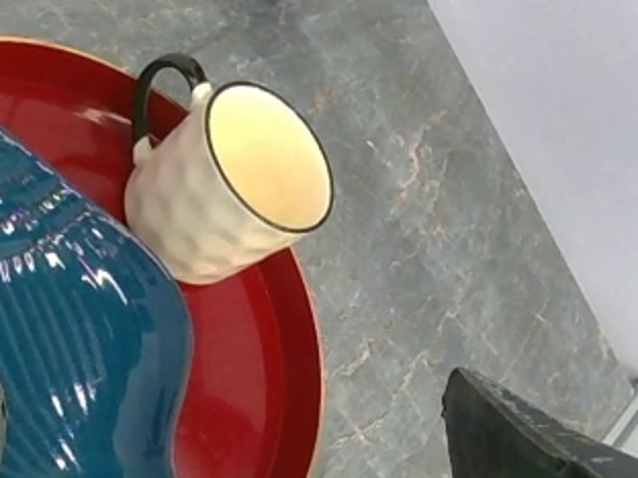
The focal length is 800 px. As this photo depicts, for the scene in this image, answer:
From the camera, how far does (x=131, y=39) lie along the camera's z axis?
51.8 cm

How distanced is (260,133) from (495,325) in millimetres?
329

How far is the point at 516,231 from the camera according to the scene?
79.6 centimetres

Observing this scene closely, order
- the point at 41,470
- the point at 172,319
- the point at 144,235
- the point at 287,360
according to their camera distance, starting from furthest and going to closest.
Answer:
1. the point at 287,360
2. the point at 144,235
3. the point at 172,319
4. the point at 41,470

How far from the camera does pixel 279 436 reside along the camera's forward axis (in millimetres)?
462

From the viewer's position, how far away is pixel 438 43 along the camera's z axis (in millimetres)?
841

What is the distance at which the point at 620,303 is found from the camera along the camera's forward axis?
0.861 m

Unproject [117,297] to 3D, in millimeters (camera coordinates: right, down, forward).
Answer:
(-101, 29, 392)

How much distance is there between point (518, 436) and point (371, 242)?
0.503 m

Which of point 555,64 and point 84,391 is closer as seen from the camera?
point 84,391

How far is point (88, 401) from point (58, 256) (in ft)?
0.236

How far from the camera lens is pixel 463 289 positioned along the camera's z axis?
68.2 cm

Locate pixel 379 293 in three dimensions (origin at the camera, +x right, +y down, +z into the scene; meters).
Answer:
(0.043, 0.040, 0.596)

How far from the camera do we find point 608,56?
816mm

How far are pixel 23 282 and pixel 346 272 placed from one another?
27.0 centimetres

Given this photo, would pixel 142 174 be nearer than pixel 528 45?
Yes

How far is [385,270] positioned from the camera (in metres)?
0.614

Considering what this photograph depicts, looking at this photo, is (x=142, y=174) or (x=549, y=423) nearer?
(x=549, y=423)

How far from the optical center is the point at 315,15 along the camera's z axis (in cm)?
69.4

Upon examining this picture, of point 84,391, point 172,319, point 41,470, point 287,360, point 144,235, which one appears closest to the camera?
point 41,470

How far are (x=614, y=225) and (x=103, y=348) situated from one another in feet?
2.034

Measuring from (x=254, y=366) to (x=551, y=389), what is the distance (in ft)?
1.145

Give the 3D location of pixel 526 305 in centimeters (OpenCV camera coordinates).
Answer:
(18.7, 6.1, 74.9)
